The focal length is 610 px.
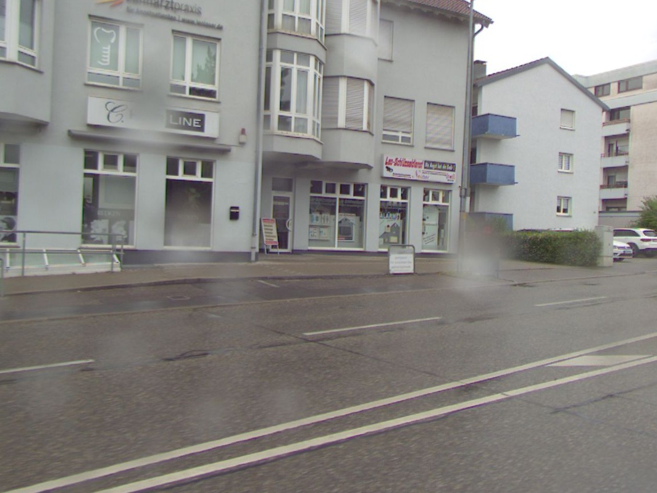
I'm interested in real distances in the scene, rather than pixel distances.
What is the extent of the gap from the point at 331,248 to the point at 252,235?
537 centimetres

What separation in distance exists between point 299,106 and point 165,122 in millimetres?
4738

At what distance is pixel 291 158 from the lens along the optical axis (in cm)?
2134

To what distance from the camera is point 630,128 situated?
54.8 meters

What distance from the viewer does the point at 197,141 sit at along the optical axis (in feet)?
53.8

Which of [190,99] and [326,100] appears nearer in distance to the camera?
[190,99]

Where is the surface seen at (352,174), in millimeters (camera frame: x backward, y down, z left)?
(-22631, -2576, -883)

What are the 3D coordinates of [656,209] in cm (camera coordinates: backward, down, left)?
(-3813, -215, -1988)

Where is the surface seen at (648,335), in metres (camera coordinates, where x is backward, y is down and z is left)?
(-8.81, 1.19, -4.45)

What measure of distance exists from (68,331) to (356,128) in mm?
10985

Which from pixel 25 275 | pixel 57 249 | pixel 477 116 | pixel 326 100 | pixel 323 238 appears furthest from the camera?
pixel 477 116

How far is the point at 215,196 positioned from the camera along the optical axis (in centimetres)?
1680

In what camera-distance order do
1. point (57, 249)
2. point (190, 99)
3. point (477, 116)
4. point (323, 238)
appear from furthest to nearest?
1. point (477, 116)
2. point (323, 238)
3. point (190, 99)
4. point (57, 249)

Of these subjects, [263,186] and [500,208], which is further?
[500,208]

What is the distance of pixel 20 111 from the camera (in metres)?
13.7

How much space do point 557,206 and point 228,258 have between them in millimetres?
28371

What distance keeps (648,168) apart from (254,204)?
46.7 meters

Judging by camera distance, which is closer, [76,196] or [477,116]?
[76,196]

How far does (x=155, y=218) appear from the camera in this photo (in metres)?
16.0

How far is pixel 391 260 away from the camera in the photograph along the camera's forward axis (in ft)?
56.9

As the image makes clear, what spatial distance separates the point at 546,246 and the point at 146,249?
57.3ft

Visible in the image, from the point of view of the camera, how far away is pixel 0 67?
12.9 m

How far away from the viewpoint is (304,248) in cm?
2087
